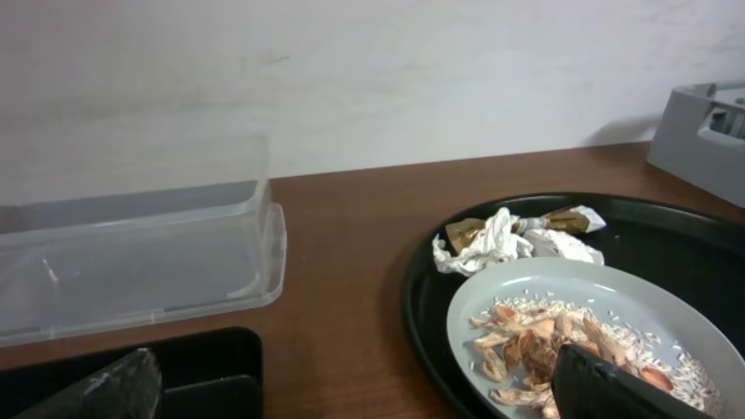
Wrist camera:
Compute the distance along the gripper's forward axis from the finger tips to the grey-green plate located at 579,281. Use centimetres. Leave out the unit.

22.1

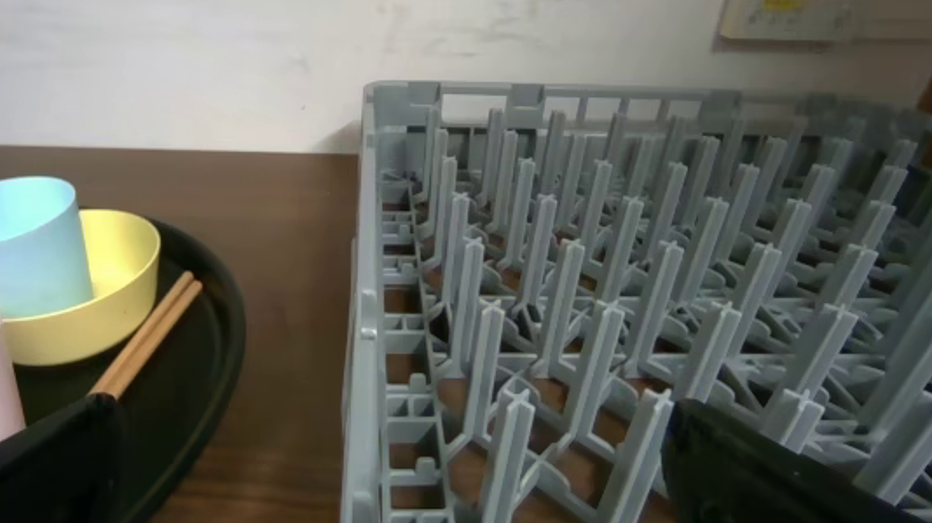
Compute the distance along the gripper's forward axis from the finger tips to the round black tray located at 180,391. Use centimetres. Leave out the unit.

17.1

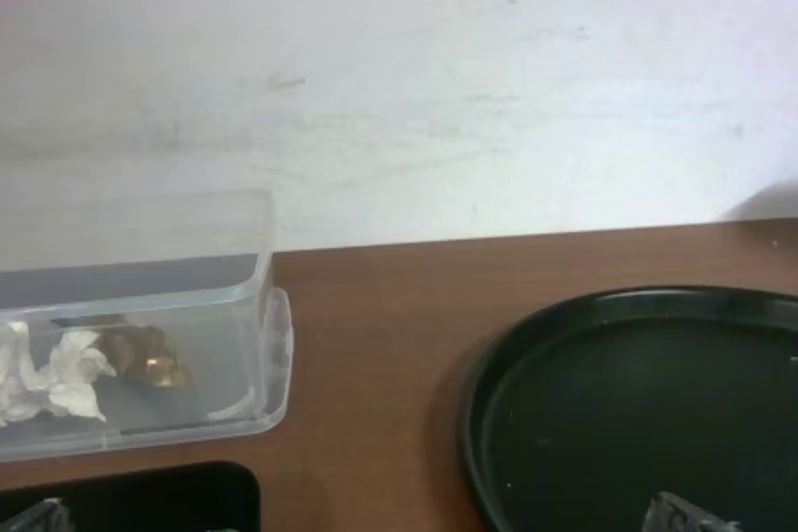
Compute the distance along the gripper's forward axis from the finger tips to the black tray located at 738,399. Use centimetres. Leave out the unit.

24.2

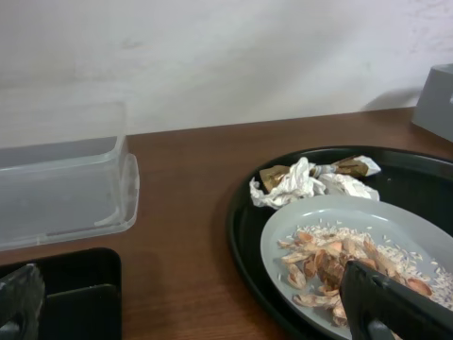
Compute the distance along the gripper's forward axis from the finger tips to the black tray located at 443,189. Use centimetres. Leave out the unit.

27.6

